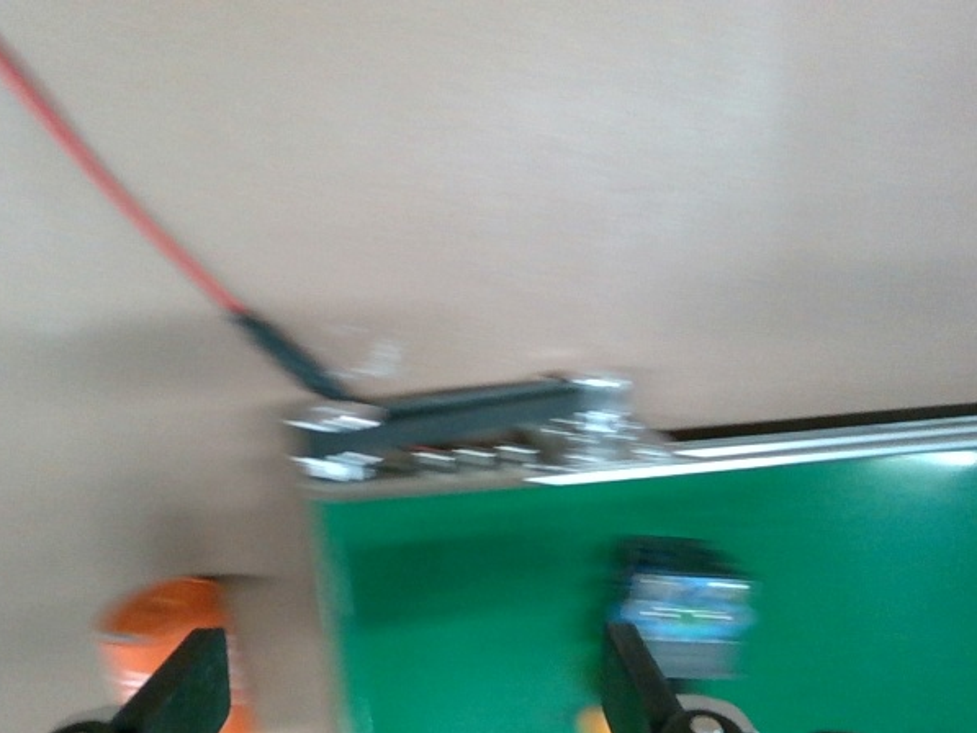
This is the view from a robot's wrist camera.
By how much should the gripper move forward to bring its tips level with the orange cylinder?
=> 3.6 inches.
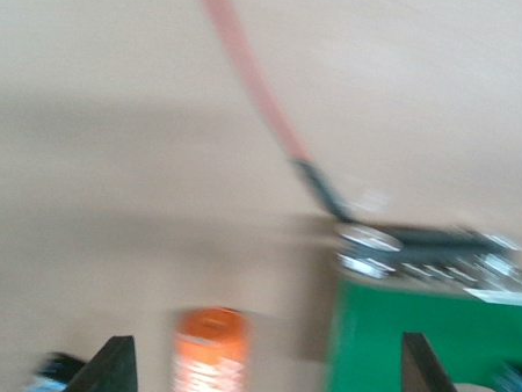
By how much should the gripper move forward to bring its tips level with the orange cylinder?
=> 5.2 inches.
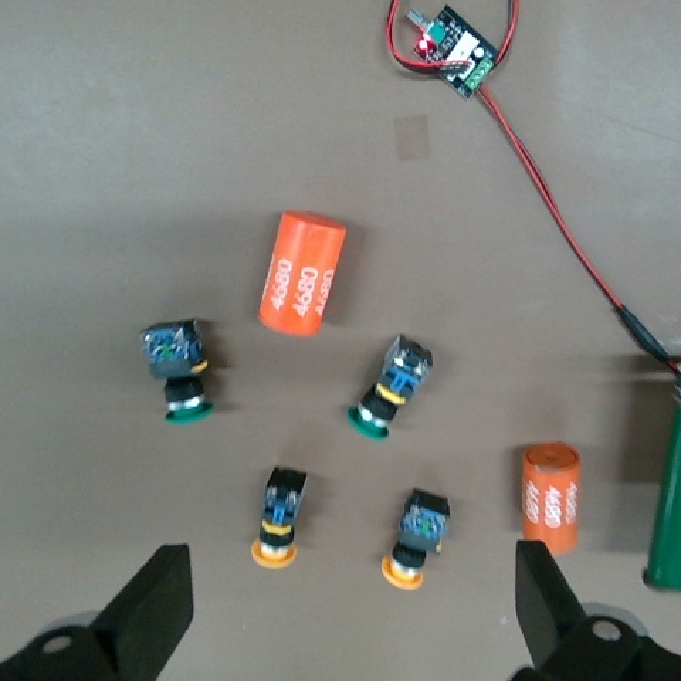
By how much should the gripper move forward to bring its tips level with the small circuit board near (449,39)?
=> 8.7 inches.
